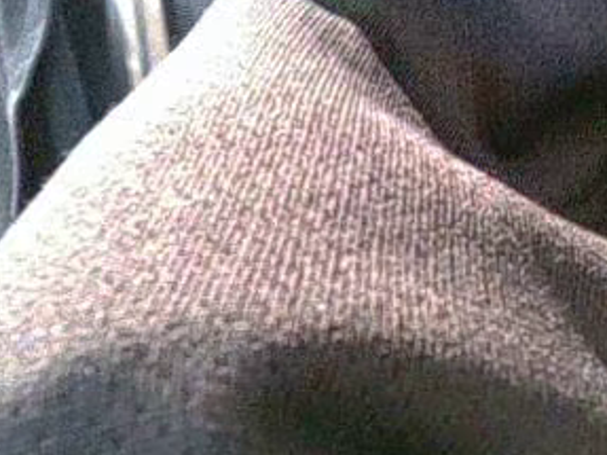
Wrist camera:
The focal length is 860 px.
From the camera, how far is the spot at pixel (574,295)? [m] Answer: 0.062m
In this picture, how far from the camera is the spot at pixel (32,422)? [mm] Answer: 66mm
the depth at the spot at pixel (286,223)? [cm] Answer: 6.1cm
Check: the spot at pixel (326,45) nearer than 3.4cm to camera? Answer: no
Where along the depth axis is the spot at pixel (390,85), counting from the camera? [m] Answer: 0.072m
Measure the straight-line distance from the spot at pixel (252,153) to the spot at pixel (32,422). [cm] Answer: 2.5cm
